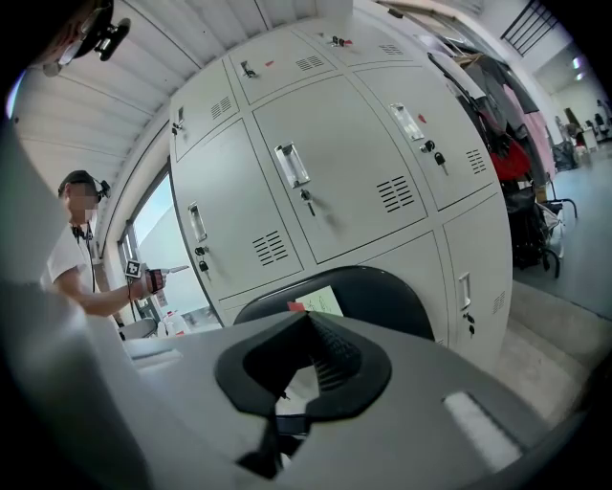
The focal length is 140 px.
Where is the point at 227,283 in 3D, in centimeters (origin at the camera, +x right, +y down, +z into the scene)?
(-20.7, 10.6, 32.7)

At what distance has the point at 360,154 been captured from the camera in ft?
0.850

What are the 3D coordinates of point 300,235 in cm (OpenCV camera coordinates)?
(-1.8, -1.2, 29.1)

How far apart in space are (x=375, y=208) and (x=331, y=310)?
212 mm

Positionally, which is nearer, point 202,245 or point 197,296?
point 202,245

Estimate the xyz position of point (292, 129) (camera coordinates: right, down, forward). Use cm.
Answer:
(-3.8, -24.9, 27.2)

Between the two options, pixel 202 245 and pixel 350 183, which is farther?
pixel 202 245

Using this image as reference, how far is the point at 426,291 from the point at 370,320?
0.164m

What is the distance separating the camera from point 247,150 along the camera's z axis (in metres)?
0.290

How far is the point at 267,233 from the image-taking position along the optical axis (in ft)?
0.986

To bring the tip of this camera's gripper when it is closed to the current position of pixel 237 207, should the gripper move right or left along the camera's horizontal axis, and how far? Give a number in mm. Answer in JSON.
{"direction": "left", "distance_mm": 157}

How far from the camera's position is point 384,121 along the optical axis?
0.794 feet

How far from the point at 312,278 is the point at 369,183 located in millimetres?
220

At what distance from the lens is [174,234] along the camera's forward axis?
4.153ft

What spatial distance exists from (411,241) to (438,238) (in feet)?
0.230

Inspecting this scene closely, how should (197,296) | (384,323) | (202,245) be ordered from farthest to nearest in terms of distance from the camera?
(197,296) → (202,245) → (384,323)

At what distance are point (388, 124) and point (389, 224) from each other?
22.5 cm

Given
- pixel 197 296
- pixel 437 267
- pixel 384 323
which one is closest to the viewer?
pixel 384 323

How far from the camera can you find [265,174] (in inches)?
11.40

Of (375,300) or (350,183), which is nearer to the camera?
(375,300)

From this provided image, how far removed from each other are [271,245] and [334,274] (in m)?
0.144

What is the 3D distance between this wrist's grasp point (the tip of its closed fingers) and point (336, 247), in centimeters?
19.2

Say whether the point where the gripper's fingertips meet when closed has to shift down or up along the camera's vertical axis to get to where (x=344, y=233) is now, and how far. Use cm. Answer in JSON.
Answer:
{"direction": "up", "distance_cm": 6.8}

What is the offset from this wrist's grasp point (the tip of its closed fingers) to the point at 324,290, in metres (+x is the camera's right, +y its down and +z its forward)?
(0.035, 0.037, 0.149)

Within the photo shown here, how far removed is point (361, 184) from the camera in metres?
0.265

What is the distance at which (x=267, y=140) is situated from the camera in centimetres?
28.2

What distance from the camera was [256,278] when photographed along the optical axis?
0.314m
